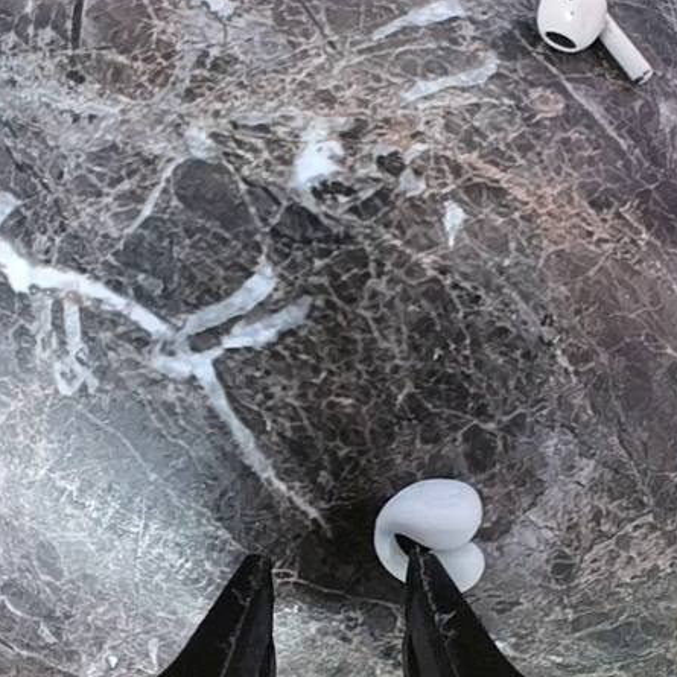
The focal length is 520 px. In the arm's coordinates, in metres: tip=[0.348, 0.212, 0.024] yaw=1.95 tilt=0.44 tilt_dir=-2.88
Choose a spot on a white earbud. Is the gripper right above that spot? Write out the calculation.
White earbud: at (437, 513)
Going straight down, the gripper lands at: (336, 551)
Error right in the picture ≈ 0.020 m
Error up in the picture ≈ 0.012 m
Picture right, in the arm's axes = (cos(yaw), sin(yaw)) = (cos(1.95), sin(1.95)) = (-0.370, 0.929)
Picture up, in the arm's axes = (-sin(yaw), cos(yaw)) = (-0.929, -0.370)
Move = error right · picture right + error up · picture up = 0.020 · (-0.370, 0.929) + 0.012 · (-0.929, -0.370) = (-0.019, 0.014) m
Goal = tip + move = (0.348, 0.212) + (-0.019, 0.014) = (0.329, 0.226) m
Distance to move = √((-0.019)² + 0.014²) = 0.024 m
Lined up (within 0.02 m)? 0.024 ≥ 0.02, so no
